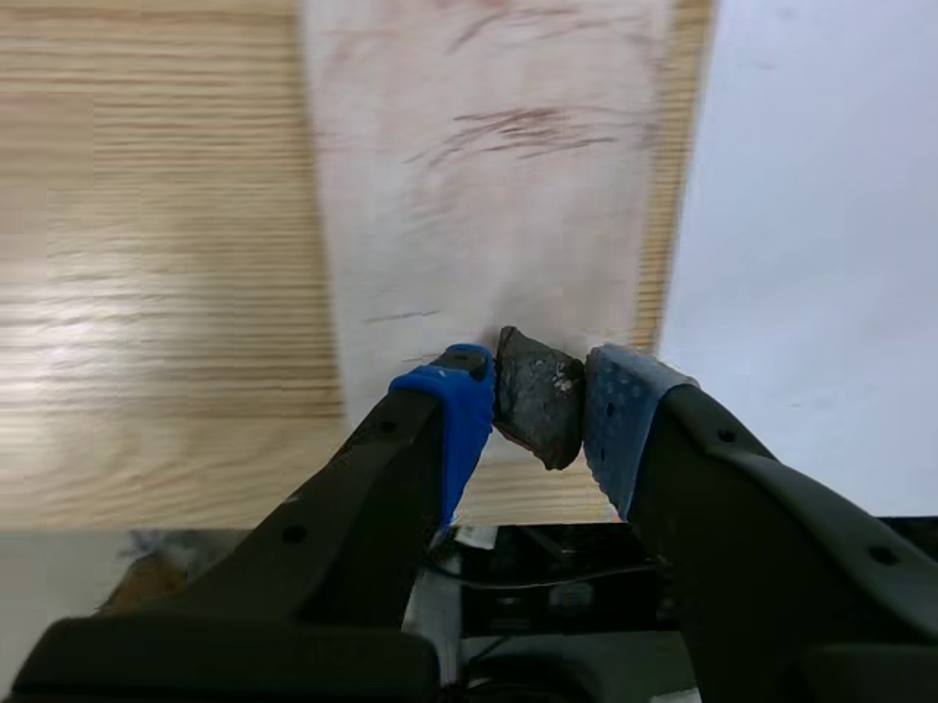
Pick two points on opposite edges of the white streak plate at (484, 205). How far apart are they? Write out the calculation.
Real size ≈ 6.2 cm
Edges: (321, 211), (648, 211)
Size in pixels = 648 - 321 = 327 px
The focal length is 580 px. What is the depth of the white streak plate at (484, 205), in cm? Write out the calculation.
Depth = focal length · real size / size in pixels = 580 · 6.2 / 327 = 11.0 cm
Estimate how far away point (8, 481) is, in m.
0.146
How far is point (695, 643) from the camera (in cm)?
10.5
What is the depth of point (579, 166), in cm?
10.5
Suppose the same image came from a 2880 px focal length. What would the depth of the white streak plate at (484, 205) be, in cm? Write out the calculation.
Depth = focal length · real size / size in pixels = 2880 · 6.2 / 327 = 54.6 cm
